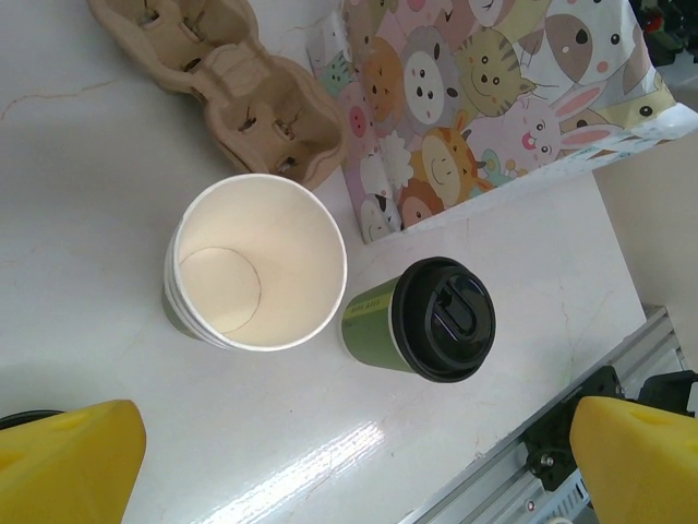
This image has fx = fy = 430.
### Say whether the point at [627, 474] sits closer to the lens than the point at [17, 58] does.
Yes

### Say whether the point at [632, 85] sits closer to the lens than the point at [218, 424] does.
Yes

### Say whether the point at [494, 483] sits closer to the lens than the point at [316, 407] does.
No

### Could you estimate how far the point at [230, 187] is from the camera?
212 millimeters

